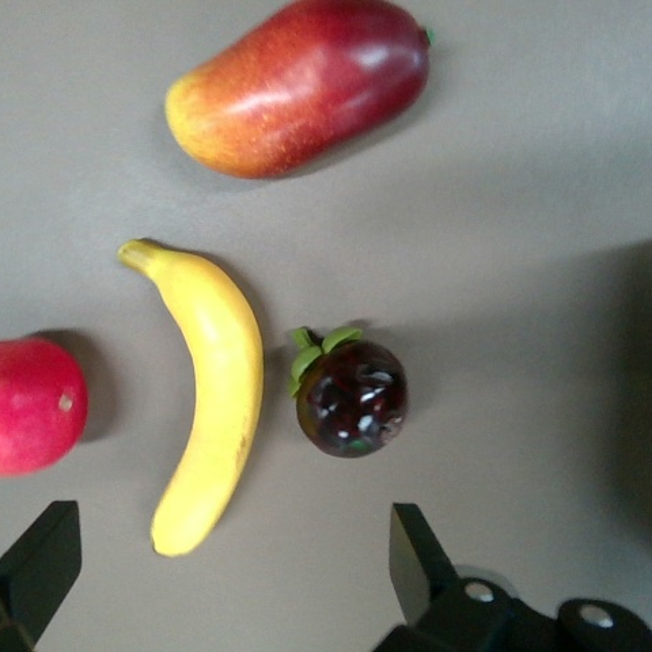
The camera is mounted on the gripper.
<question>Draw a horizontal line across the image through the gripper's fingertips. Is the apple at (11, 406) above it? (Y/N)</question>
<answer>Y</answer>
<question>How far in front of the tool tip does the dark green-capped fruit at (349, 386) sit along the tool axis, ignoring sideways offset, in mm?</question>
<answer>93 millimetres</answer>
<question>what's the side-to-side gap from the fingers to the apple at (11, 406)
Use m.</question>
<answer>0.121 metres to the left</answer>
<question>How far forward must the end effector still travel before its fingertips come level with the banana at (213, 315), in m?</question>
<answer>0.115 metres</answer>
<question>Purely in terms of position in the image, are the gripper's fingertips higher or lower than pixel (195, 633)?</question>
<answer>Higher</answer>
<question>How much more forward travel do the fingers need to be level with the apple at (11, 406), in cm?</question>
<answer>10.5 centimetres</answer>
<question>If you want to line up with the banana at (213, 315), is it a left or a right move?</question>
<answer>Left</answer>
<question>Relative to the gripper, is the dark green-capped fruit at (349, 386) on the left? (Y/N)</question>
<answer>N</answer>
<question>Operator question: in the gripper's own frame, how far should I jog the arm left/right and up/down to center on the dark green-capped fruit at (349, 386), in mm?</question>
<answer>50 millimetres to the right / 28 millimetres up</answer>
